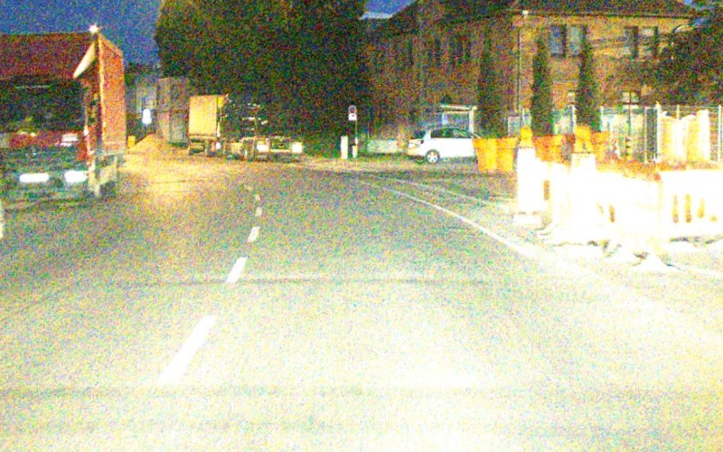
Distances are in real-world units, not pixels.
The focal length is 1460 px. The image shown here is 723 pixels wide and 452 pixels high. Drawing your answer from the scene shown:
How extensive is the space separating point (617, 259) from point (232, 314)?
736 cm

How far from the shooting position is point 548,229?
23.3 meters

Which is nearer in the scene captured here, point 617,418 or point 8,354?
point 617,418

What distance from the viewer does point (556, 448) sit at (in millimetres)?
7231

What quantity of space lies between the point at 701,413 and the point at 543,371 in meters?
1.59

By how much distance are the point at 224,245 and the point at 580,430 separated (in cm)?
1272

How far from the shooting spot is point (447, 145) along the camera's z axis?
64.7 meters

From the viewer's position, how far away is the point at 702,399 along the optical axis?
8.58 m

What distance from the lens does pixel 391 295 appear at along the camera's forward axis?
13.8 meters

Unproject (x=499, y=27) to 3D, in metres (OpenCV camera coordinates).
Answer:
(6.75, -9.26, 70.89)

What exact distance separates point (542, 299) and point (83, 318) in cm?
415

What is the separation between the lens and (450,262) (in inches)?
683

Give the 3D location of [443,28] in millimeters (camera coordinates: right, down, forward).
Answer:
(4385, -10149, 78052)

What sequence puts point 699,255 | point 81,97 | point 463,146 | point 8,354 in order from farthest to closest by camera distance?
point 463,146, point 81,97, point 699,255, point 8,354

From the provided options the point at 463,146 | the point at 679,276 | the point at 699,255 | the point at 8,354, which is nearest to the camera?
the point at 8,354

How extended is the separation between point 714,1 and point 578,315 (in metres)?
58.3

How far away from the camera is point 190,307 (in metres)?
13.0

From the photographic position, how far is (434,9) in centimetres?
7924

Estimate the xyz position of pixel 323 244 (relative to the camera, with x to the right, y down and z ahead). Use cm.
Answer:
(-51, 23, 1996)

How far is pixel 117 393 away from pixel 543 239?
43.3 ft

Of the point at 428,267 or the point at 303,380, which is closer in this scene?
the point at 303,380

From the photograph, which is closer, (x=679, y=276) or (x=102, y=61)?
(x=679, y=276)

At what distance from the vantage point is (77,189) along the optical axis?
3036cm
